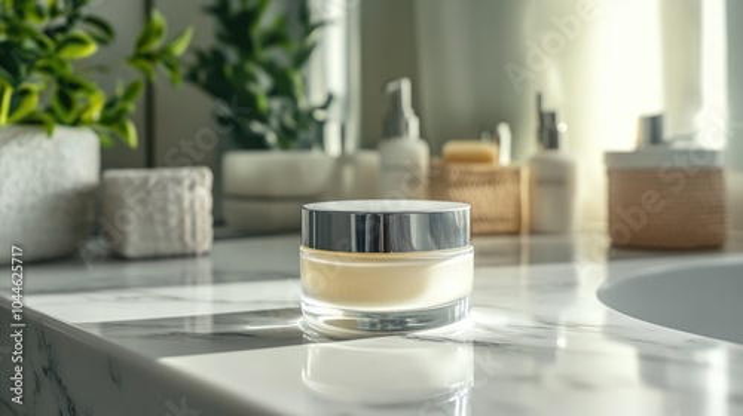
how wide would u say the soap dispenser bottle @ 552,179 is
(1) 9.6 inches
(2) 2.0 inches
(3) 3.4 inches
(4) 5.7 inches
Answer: 2
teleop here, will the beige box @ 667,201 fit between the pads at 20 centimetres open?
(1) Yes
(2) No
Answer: 1
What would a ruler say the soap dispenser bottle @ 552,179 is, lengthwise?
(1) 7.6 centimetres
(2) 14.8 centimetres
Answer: 2
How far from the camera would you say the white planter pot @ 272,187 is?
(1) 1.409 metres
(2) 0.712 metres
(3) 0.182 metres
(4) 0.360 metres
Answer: 1
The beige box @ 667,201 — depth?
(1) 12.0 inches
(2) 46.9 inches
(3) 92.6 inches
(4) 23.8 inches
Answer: 2
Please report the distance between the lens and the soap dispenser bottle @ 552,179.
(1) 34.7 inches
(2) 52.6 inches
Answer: 2
